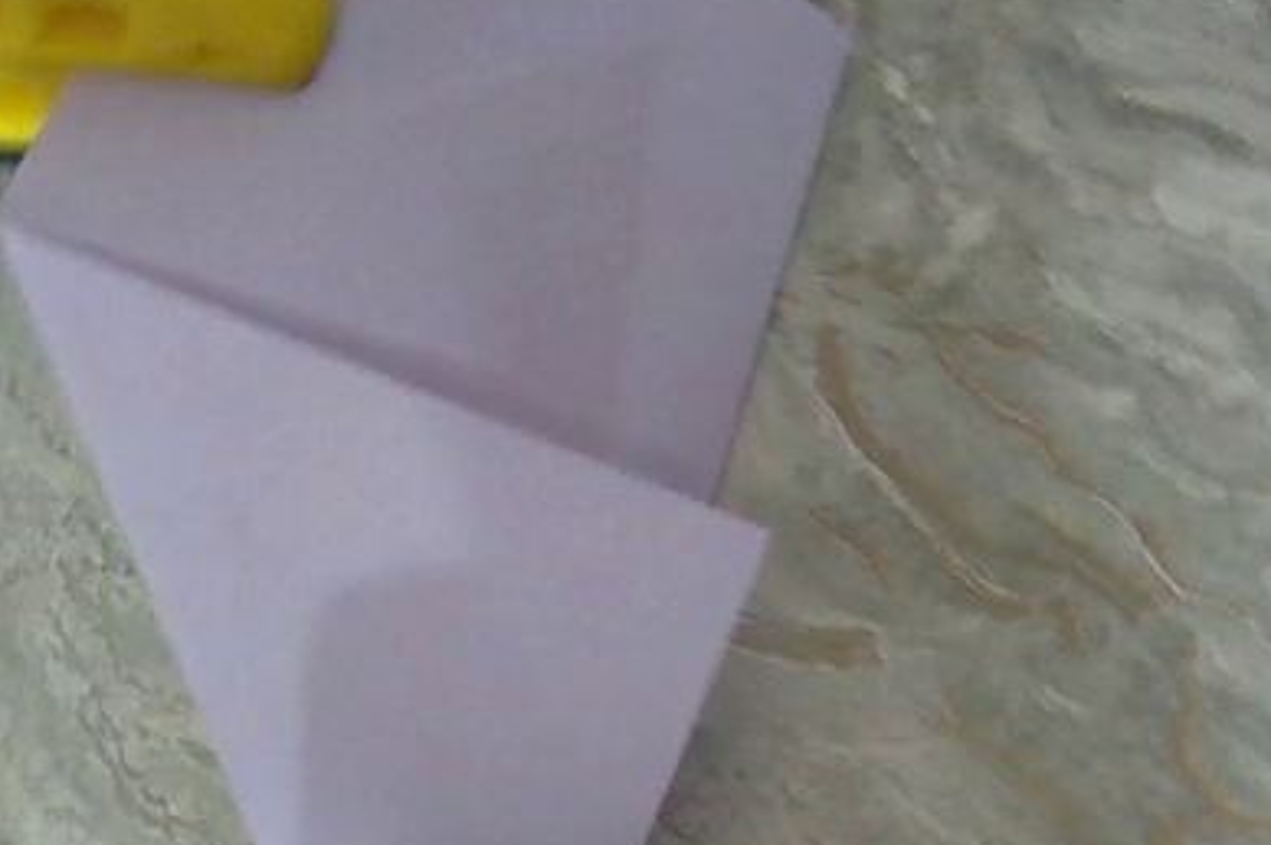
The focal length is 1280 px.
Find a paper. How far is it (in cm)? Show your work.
Pixel: (401, 335)
Opposite edges: (64, 379), (720, 643)
Size in the image = √((720 - 64)² + (643 - 379)²) = 707 px
Real size ≈ 8.5 cm
Depth = focal length · real size / size in the image = 1280 · 8.5 / 707 = 15.4 cm
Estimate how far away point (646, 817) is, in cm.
15.6
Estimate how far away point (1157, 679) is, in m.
0.16
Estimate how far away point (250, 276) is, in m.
0.16
